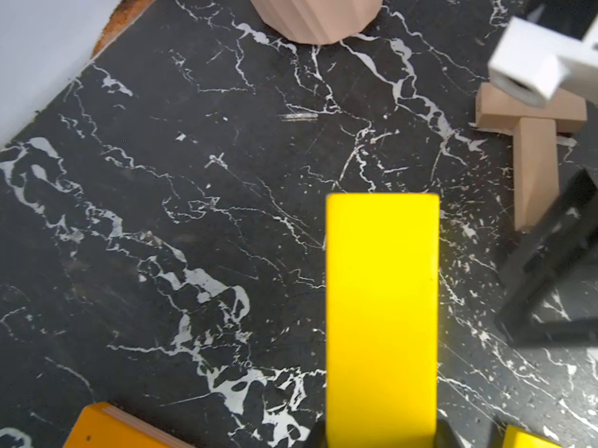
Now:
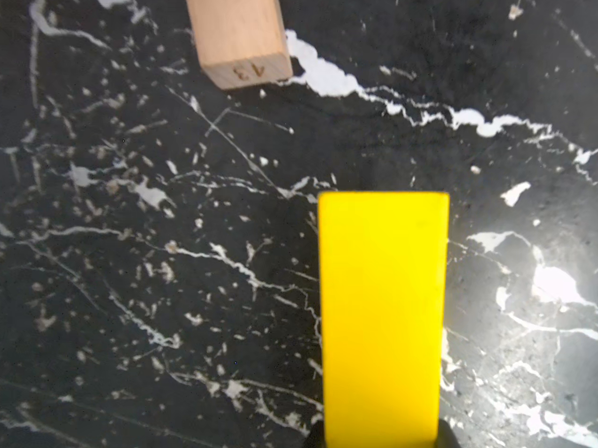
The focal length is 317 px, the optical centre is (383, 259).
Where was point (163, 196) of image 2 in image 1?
[476, 234]
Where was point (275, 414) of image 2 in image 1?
[502, 358]
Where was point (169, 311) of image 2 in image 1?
[465, 286]
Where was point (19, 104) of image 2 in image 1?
[426, 178]
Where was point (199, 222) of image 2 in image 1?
[488, 250]
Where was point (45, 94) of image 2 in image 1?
[438, 177]
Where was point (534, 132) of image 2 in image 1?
out of view
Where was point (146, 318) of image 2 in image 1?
[453, 286]
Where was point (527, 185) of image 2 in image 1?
out of view
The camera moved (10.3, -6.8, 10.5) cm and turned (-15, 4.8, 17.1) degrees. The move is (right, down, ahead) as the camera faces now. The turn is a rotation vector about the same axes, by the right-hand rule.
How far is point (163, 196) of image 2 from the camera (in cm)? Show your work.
Same point in image 1: (476, 234)
Lens distortion: small
Without the rotation = (476, 234) rotated by (15, -4.8, -17.1) degrees = (429, 125)
Disparity in x = 429 - 163 = 266 px
Pixels from centre = 429 - 383 = 46 px
Depth = (focal length · move right - pixels from centre · move ahead) / disparity = (317 · 10.3 - 46 · 10.5) / 266 = (3265.1 - 483) / 266 = 2782.1 / 266 = 10.5 cm
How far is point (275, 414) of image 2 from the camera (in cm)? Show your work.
Same point in image 1: (502, 358)
Lens distortion: small, but non-square pixels can throw off triangulation
Depth by eye ≈ 11.0 cm
